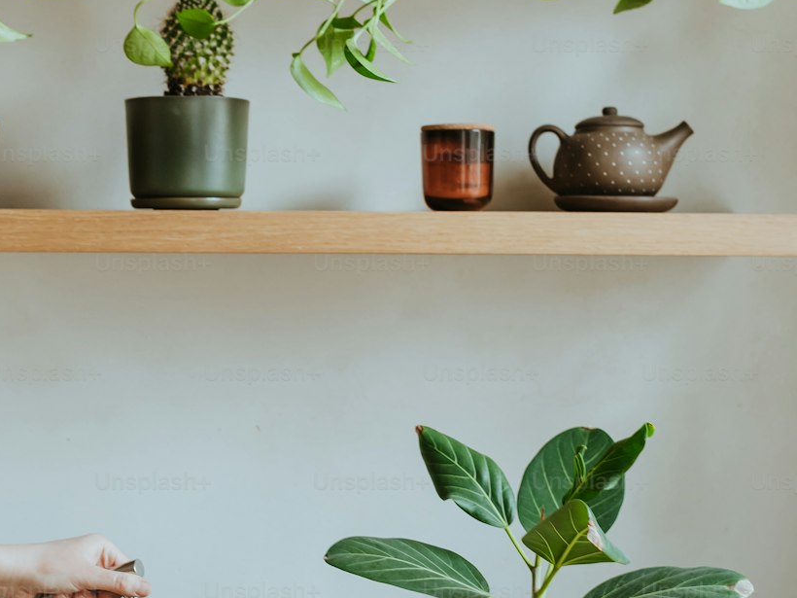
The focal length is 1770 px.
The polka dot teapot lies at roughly 5.5 feet from the camera.
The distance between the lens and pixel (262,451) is 6.1 feet.
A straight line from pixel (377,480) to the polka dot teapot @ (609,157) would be 1.4 feet long.
